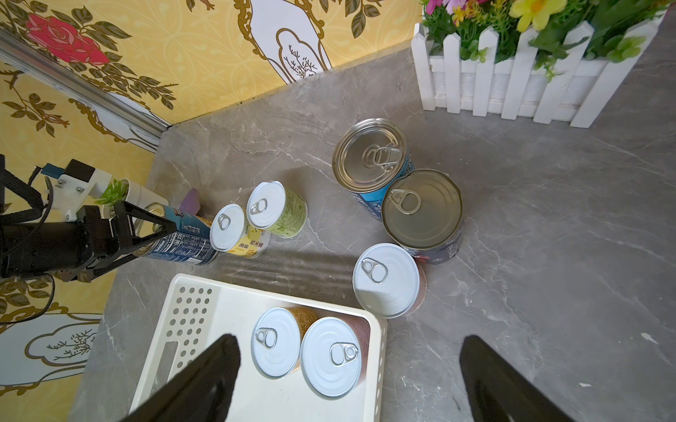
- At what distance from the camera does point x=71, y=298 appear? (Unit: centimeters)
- 55.4 centimeters.
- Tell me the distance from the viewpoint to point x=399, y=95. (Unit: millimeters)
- 409 millimeters.
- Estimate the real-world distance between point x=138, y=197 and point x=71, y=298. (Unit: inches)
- 11.4 inches.
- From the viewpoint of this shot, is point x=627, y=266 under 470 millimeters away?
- Yes.
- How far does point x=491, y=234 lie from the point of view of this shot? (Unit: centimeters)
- 29.1 centimeters.
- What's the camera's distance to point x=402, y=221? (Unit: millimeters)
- 231 millimeters.
